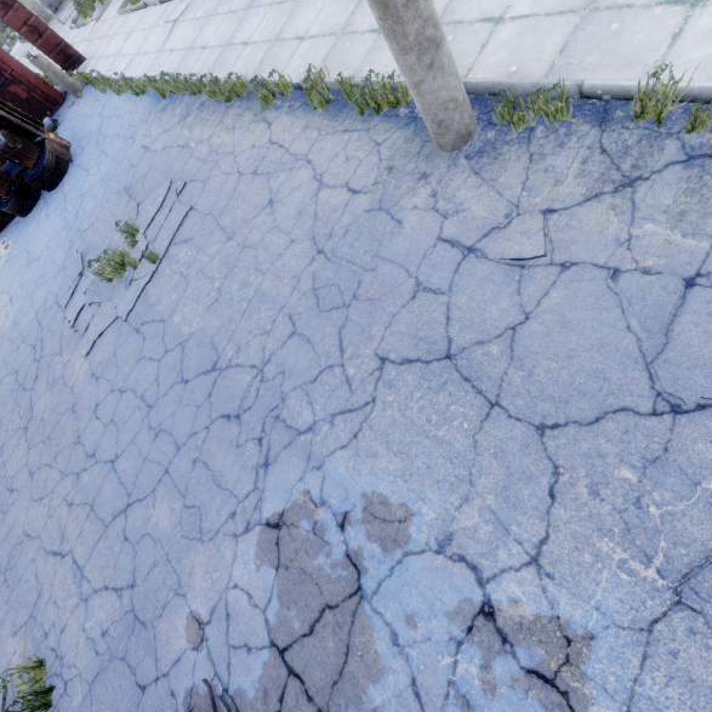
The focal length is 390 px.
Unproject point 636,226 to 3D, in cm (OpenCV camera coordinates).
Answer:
(228, -106, 304)

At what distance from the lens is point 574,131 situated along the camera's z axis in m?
3.57

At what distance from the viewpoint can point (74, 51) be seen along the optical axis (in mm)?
15075

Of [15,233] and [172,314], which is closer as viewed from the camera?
[172,314]

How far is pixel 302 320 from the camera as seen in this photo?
472 centimetres

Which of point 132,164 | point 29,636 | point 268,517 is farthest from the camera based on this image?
point 132,164

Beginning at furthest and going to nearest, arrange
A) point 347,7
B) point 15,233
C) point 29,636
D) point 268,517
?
point 15,233, point 347,7, point 29,636, point 268,517

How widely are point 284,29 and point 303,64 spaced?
162cm

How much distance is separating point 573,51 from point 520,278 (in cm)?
260

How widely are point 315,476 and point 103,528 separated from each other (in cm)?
362

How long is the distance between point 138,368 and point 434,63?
5.84 m

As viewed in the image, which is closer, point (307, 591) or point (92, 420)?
point (307, 591)

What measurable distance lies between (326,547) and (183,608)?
1.97m

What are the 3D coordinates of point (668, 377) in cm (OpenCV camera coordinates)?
(217, 15, 262)

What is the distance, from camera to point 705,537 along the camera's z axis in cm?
233

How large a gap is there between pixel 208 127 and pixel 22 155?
25.3 feet

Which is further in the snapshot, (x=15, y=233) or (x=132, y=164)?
(x=15, y=233)

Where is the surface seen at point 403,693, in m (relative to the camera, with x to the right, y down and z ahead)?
(0.36, 2.51, 2.97)

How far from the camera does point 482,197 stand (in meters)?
3.85

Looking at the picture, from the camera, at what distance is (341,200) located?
502 cm

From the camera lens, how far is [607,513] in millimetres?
2617

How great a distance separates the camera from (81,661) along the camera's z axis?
4.93m

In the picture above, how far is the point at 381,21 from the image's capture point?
314 centimetres
